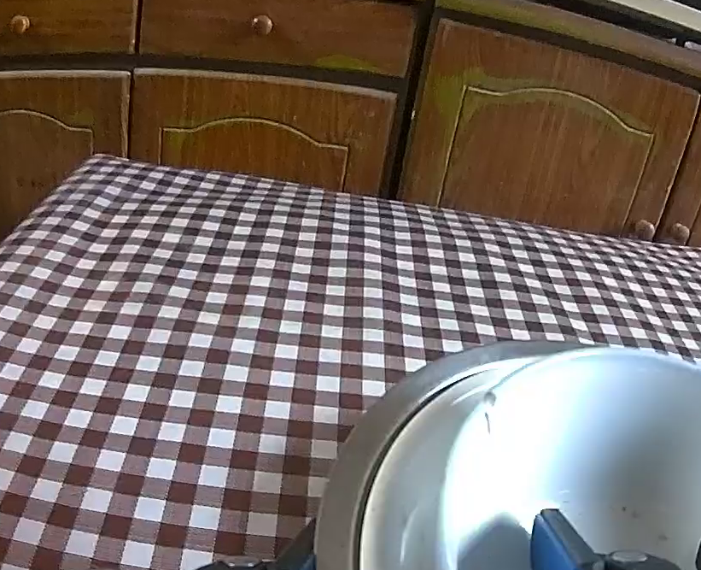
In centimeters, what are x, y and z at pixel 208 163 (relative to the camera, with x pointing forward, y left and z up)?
(86.6, 20.0, 17.2)

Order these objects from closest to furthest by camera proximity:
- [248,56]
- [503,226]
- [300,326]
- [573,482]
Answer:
[573,482] < [300,326] < [503,226] < [248,56]

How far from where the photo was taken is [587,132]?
0.788m

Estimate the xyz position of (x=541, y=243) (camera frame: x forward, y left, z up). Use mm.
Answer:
(667, -206, 49)

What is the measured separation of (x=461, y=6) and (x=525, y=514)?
2.370ft

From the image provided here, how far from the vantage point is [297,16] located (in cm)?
76.6

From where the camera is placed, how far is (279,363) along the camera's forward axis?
0.429 m

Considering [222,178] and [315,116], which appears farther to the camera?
[315,116]

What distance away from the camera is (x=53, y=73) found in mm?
807

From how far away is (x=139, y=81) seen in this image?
0.815 m

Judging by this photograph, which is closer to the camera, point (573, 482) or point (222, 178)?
point (573, 482)

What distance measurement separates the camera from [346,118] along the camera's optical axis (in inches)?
32.61

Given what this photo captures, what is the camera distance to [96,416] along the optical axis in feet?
1.184

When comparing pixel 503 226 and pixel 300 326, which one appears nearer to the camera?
pixel 300 326

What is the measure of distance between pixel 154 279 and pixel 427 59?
46.8 cm

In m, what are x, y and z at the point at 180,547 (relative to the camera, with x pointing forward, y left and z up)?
(0.292, 0.089, -0.128)

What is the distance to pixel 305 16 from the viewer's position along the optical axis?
76.7 cm

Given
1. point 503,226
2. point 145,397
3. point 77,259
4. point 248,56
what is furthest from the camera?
point 248,56

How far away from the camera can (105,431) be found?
35.2 centimetres

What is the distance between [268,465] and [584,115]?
0.646 m

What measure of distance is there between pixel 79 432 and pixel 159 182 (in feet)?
1.283

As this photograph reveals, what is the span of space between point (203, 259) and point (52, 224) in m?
0.157

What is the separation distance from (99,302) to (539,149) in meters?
0.592
